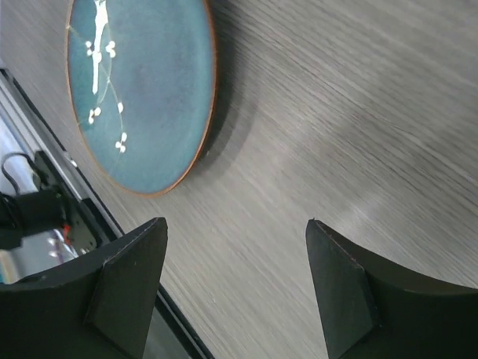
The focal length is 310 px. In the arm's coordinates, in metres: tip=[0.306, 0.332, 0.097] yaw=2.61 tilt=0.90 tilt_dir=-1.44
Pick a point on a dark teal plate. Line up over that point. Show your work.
Dark teal plate: at (141, 55)
Going straight down, the gripper lands at: (311, 195)
Offset right in the picture ≈ -0.177 m
Offset up in the picture ≈ 0.112 m
Picture right, in the arm's axes = (cos(yaw), sin(yaw)) = (cos(2.61), sin(2.61)) = (-0.862, 0.507)
Picture up, in the arm's axes = (-sin(yaw), cos(yaw)) = (-0.507, -0.862)
Move = offset right × picture right + offset up × picture up = -0.177 × (-0.862, 0.507) + 0.112 × (-0.507, -0.862) = (0.096, -0.186) m
New position = tip + move = (0.306, 0.332) + (0.096, -0.186) = (0.402, 0.146) m
Length of the move = √(0.096² + (-0.186)²) = 0.209 m
Lined up to begin with (within 0.02 m)? 0.209 ≥ 0.02, so no
